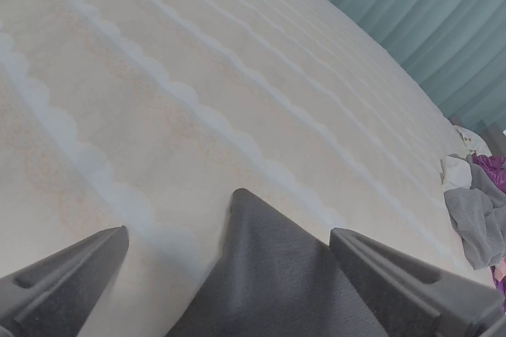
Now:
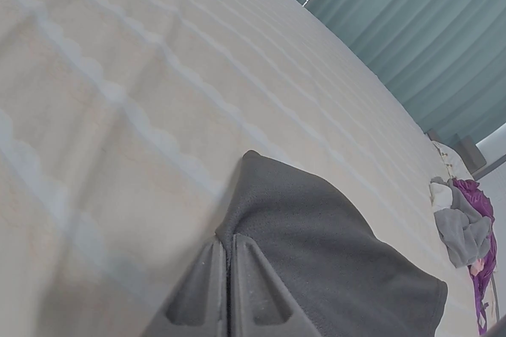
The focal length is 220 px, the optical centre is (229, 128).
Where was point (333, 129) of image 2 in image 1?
[263, 49]
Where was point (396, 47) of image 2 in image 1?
[410, 22]
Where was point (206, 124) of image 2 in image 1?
[42, 10]
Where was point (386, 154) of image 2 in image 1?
[369, 104]
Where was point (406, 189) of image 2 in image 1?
[398, 151]
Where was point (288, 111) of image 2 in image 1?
[180, 16]
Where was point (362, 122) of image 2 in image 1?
[333, 63]
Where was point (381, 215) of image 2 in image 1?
[326, 162]
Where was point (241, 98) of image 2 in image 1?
out of view
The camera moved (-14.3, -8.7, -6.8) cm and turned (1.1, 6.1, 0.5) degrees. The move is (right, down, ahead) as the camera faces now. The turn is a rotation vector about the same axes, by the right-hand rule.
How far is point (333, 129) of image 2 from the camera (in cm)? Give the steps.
Same point in image 1: (263, 49)
Lens distortion: too large to triangulate
Depth ≈ 31.0 cm
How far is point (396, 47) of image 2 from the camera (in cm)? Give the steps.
Same point in image 1: (410, 22)
Lens distortion: too large to triangulate
Depth ≈ 117.6 cm
